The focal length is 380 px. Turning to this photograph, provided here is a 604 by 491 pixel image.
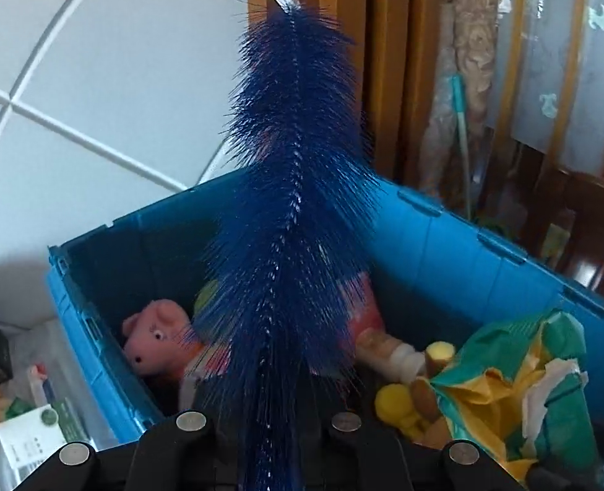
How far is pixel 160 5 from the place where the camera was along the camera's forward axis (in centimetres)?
53.5

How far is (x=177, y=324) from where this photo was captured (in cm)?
47.3

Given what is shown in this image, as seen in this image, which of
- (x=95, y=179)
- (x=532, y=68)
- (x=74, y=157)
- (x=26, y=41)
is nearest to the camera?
(x=26, y=41)

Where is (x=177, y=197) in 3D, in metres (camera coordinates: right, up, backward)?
(-0.160, 0.062, -0.470)

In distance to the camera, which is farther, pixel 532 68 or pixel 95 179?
pixel 532 68

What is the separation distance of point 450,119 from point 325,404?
3.510 feet

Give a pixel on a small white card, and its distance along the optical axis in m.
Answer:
(33, 438), 0.415 m

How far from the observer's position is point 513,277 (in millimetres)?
385

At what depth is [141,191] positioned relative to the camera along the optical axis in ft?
2.290

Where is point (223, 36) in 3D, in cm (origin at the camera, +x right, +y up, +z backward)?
(-14.3, 40.2, -64.5)

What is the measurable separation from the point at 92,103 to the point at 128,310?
362 mm

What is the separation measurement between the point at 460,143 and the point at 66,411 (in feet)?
3.789

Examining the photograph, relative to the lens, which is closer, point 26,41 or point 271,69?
point 271,69

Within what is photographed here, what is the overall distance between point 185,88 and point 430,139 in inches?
25.74

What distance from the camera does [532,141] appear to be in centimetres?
117.5

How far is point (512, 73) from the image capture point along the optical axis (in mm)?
1067

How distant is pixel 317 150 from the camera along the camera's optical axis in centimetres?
12.8

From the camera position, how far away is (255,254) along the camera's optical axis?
0.105m

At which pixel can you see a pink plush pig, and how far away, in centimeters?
(153, 335), 43.8 centimeters
